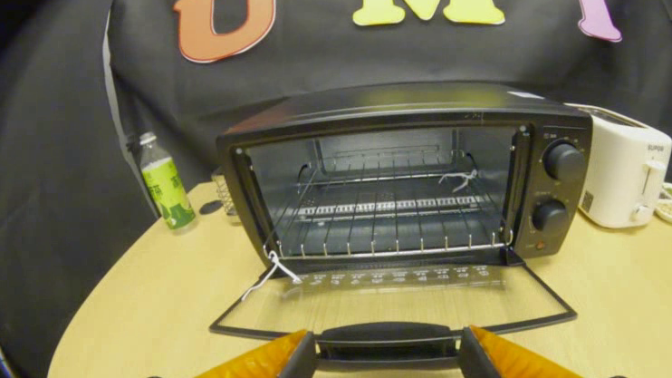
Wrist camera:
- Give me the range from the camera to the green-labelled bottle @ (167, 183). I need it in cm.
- 43.8 centimetres from the camera.
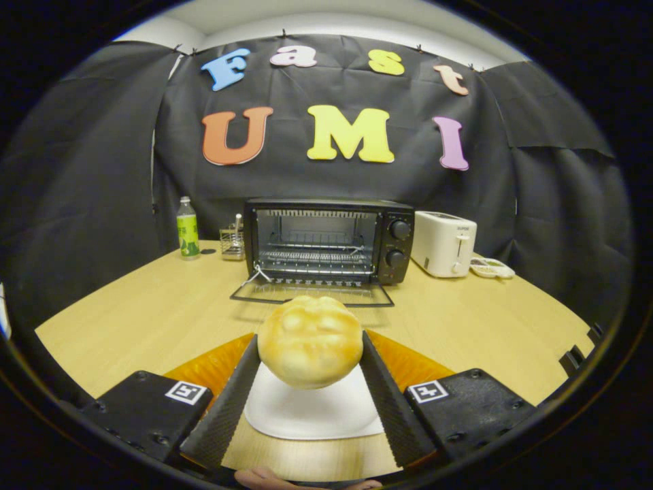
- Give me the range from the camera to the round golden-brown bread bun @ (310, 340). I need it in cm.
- 11.1 centimetres from the camera.
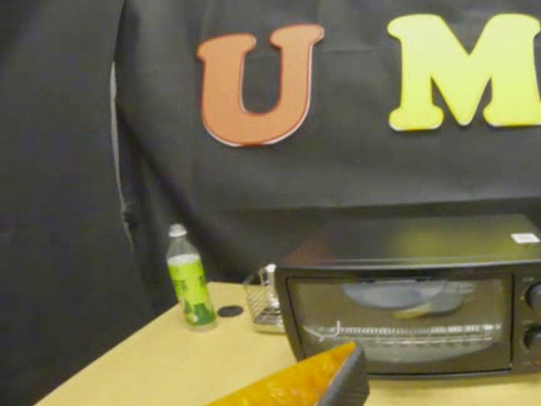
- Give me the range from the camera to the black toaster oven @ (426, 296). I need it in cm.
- 37.4 centimetres from the camera.
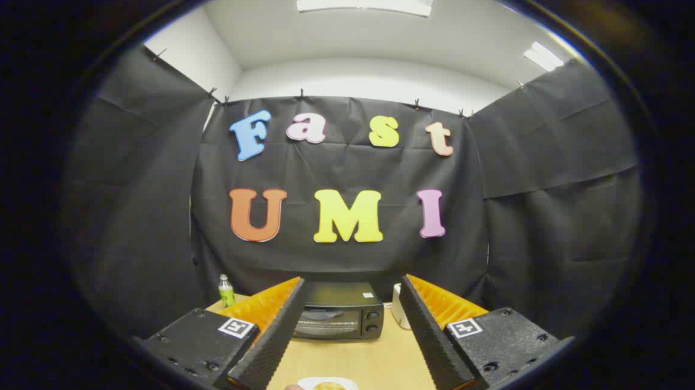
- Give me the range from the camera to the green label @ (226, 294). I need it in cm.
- 53.7 centimetres from the camera.
